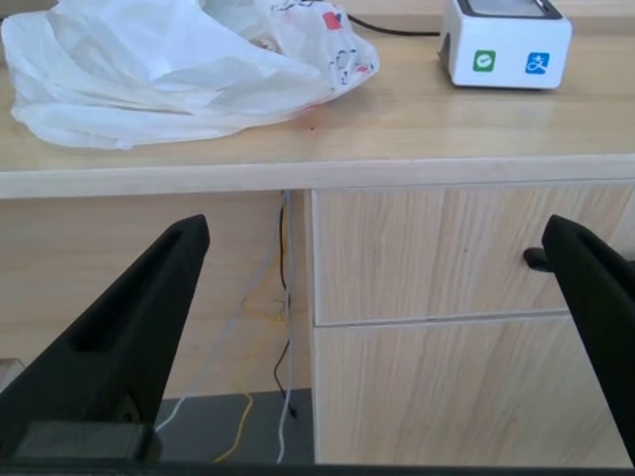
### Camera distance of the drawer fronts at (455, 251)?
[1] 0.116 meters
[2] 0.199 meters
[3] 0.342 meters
[3]

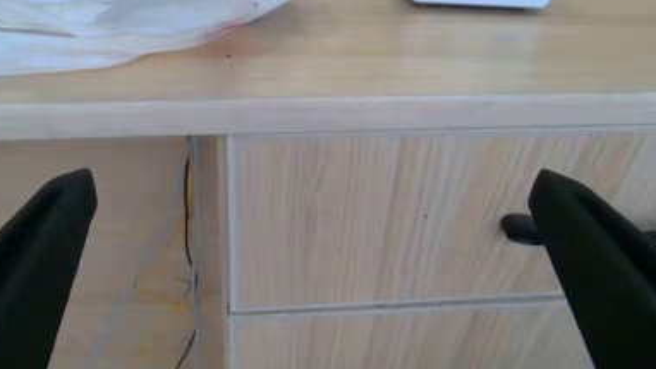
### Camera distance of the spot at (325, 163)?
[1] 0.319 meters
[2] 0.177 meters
[1]

